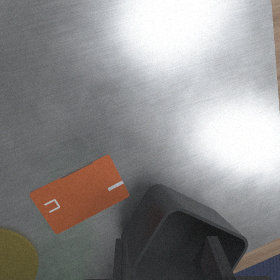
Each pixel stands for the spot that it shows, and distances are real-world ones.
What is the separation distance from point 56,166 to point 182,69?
0.157m

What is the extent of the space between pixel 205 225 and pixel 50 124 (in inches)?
8.49

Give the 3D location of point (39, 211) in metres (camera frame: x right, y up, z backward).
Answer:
(-0.100, -0.071, -0.207)

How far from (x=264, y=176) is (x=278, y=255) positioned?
195.9 centimetres

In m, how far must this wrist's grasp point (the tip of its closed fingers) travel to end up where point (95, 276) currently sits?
0.178

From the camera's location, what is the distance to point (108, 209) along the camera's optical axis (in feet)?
0.741

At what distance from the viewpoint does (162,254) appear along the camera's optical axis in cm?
25.5

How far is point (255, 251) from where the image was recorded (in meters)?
0.301

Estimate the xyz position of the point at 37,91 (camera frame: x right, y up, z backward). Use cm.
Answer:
(-9.0, 4.3, -18.2)

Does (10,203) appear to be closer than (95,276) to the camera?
Yes

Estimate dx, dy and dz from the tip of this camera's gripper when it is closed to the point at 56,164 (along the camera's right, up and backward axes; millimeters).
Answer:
(-94, 33, -92)

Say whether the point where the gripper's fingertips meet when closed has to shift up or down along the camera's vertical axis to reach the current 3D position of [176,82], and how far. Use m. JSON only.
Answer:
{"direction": "up", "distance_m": 0.115}

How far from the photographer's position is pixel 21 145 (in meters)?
0.189

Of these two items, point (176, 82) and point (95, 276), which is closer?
point (176, 82)

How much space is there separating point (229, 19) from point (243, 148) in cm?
14.2

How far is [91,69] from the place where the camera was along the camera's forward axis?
7.47 inches

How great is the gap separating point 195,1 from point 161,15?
0.036 metres

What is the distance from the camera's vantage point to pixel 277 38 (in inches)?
9.21

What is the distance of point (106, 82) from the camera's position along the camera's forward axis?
19.6 centimetres

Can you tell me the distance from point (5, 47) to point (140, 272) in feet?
0.774

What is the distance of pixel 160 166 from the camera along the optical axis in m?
0.230

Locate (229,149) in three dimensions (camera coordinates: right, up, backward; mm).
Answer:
(106, -11, -250)

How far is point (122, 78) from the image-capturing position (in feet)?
0.652
